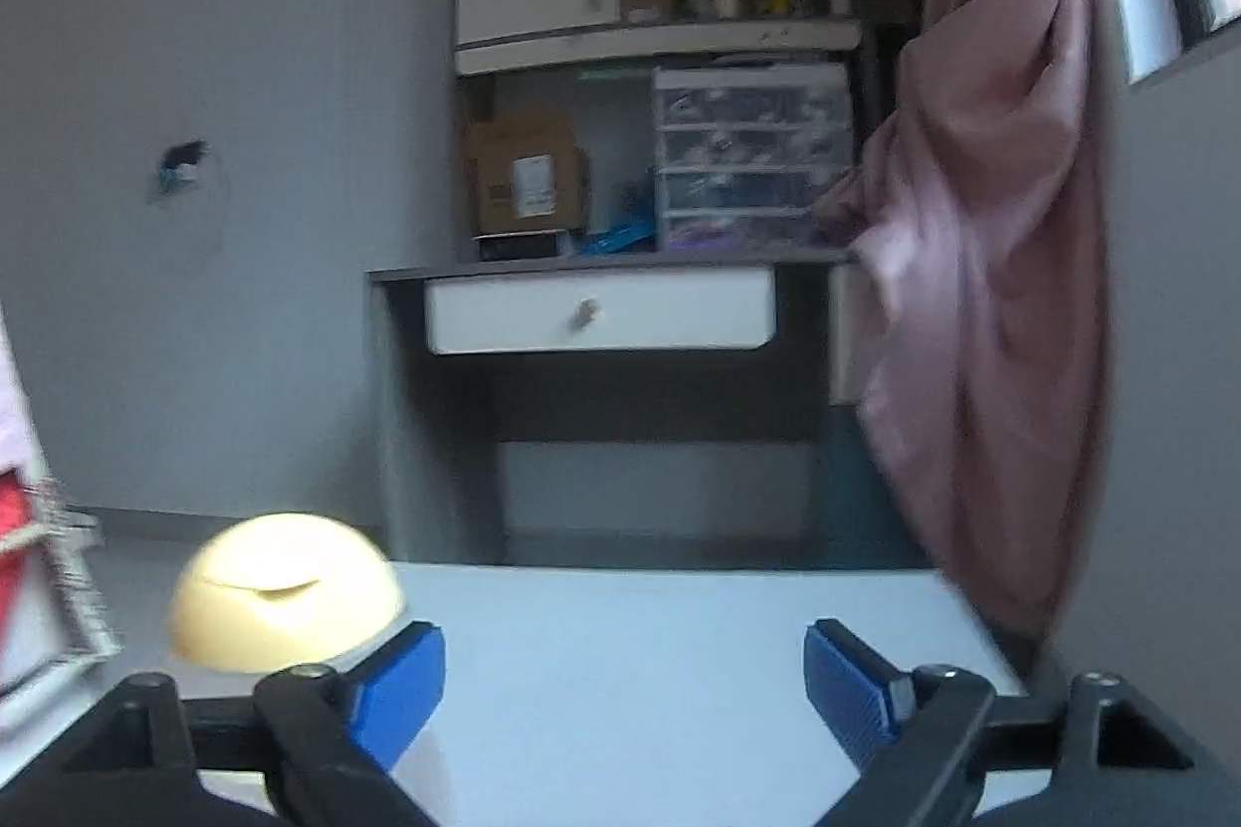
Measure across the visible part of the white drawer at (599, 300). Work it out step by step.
Actual size ~ 13.2 cm
Endpoints: (599, 272), (601, 349)
Size in the image = sqrt((601 - 599)**2 + (349 - 272)**2) = 77 px
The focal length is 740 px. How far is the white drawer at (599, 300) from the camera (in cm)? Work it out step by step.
Depth = focal length * actual size / size in the image = 740 * 13.2 / 77 = 126.9 cm
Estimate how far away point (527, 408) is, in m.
1.84
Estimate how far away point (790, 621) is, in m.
0.42
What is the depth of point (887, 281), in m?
1.05
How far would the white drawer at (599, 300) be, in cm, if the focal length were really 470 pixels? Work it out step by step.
Depth = focal length * actual size / size in the image = 470 * 13.2 / 77 = 80.6 cm
